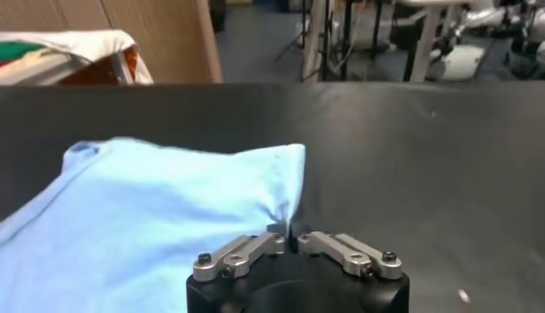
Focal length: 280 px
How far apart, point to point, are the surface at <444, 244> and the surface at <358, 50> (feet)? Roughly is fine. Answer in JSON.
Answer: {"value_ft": 11}
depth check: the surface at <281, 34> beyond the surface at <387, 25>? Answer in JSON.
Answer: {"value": true}
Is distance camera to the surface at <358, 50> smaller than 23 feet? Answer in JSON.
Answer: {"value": true}
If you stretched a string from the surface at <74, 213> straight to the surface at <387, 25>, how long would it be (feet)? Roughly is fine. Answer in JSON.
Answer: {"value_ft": 13}
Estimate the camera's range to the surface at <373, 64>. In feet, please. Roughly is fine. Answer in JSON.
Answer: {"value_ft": 9}
